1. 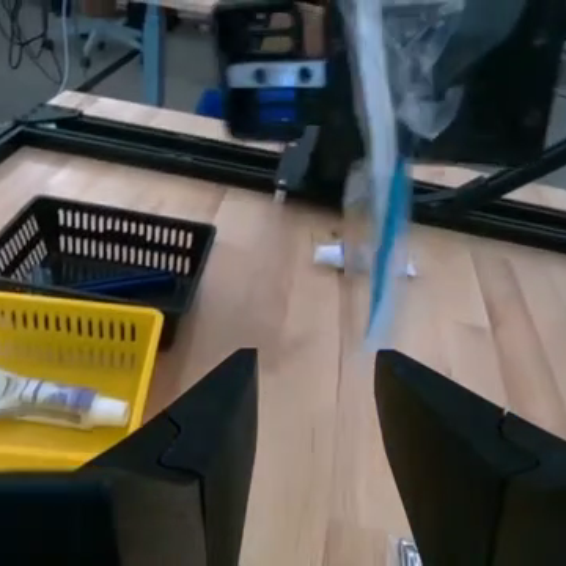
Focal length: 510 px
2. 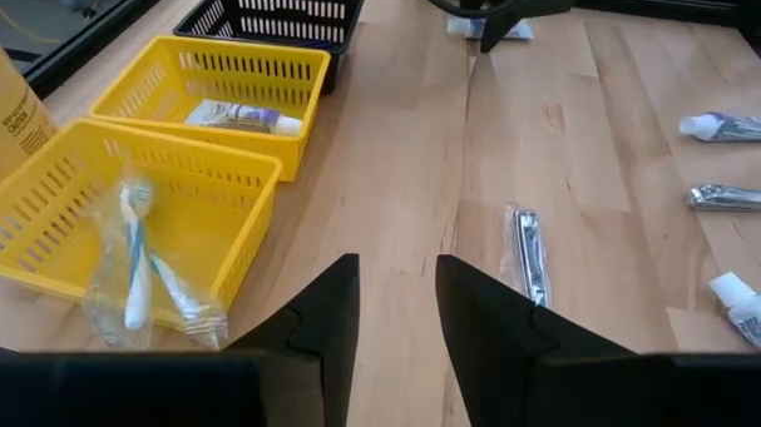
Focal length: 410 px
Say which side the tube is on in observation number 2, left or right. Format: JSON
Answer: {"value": "right"}
